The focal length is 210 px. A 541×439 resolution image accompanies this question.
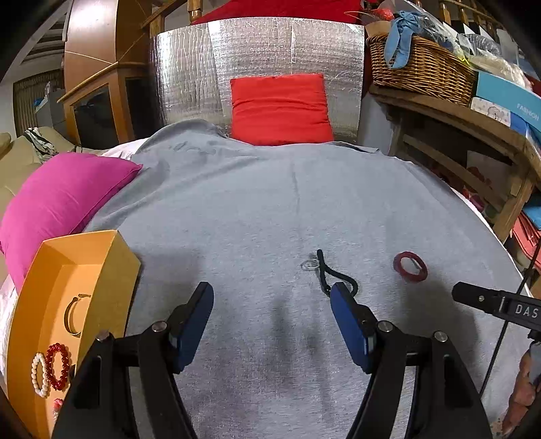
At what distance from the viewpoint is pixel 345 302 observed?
90 mm

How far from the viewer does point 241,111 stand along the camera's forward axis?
2.394ft

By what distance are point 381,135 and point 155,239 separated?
3.737 ft

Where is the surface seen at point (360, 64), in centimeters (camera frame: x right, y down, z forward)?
(41.3, -76.8, 64.8)

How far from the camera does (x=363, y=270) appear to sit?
226 mm

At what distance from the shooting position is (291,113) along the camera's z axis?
27.81 inches

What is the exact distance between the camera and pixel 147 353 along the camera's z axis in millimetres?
55

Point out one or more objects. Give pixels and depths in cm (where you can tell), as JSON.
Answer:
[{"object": "bangle", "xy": [73, 315]}, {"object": "grey cloth", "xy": [271, 202], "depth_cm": 34.8}]

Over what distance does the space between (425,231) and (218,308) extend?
13.20 inches

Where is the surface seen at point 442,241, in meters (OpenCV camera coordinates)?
(0.288, 0.016, 0.259)

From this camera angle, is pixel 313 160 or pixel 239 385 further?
pixel 313 160

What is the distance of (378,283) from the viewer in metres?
0.21

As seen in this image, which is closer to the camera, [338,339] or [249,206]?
[338,339]

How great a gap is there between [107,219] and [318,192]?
1.327 ft

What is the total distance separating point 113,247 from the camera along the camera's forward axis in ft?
0.57

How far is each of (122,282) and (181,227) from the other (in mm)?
141

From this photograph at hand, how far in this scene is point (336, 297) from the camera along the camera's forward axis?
0.336 feet

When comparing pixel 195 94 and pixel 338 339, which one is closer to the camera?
pixel 338 339
